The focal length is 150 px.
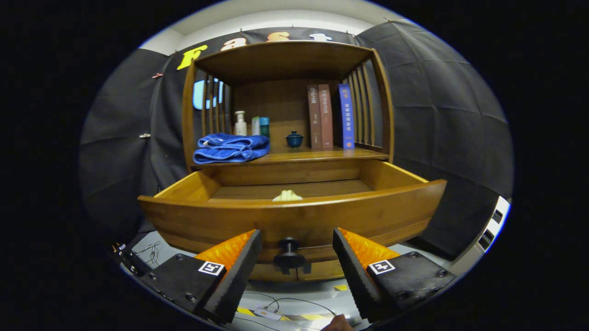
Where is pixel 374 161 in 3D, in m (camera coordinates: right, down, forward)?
(0.209, -0.031, 0.371)

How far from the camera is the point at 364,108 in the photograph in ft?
1.411

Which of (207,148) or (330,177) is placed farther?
(330,177)

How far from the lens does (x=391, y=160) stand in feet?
1.106

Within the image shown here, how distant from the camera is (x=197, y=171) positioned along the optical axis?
33.2cm

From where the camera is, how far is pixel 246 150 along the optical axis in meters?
0.343

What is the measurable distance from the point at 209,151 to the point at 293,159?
0.708ft

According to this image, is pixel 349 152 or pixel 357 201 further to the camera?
pixel 349 152

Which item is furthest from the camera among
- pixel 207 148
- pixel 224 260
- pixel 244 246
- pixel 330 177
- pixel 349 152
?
pixel 330 177

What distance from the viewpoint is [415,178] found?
0.227 metres

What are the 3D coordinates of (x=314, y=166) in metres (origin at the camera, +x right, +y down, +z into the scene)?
(0.048, -0.016, 0.432)

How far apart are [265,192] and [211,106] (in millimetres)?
385

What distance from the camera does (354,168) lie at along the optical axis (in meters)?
0.447

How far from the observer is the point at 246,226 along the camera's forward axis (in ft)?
0.505

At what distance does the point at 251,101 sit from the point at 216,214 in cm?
63.1

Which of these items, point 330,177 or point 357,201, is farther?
point 330,177

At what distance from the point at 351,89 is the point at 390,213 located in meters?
0.558

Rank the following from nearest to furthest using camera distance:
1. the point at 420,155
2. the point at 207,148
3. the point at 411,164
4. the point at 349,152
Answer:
the point at 207,148
the point at 349,152
the point at 420,155
the point at 411,164

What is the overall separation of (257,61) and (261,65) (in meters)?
0.046

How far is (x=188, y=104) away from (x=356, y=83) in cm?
56.6

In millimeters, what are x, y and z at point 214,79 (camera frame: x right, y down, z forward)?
(-313, -398, 395)

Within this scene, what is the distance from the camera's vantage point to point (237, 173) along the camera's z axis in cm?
42.7

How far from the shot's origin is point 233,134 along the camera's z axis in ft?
2.052
